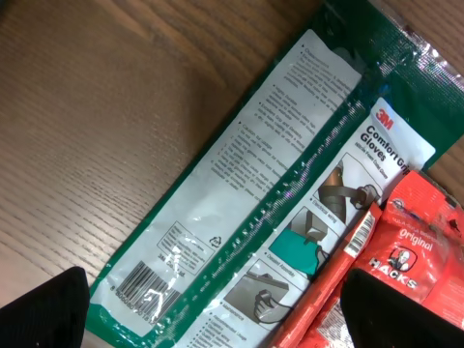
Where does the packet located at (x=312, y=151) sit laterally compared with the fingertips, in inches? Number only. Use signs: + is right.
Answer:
+2.7
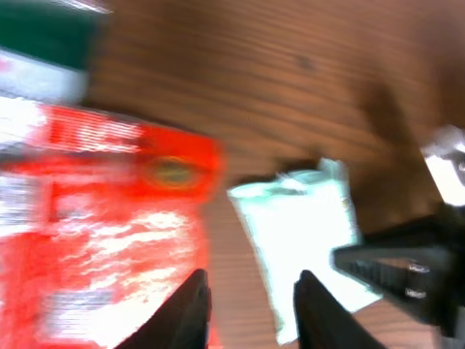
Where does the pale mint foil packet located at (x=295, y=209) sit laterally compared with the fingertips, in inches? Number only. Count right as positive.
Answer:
+1.5
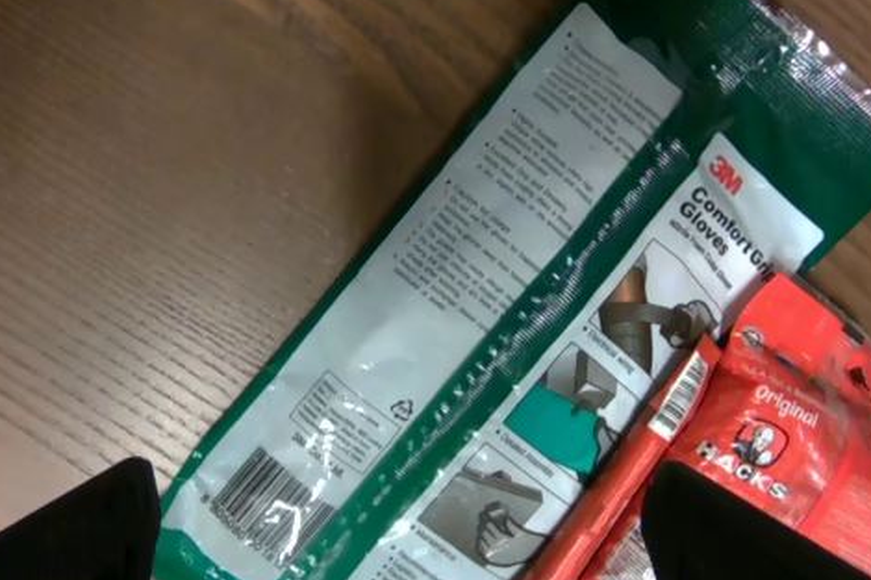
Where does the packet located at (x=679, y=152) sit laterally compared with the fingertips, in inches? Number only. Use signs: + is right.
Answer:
+4.0
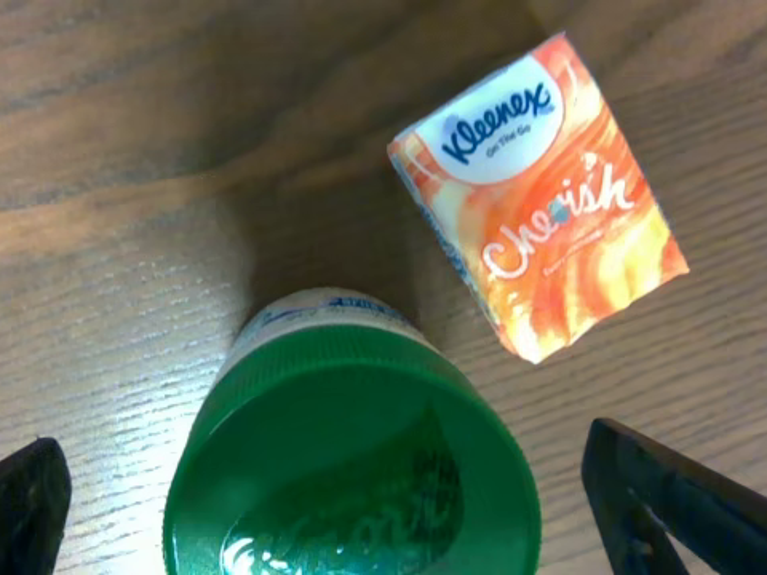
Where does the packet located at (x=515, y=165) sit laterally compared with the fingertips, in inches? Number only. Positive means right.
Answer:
+2.0
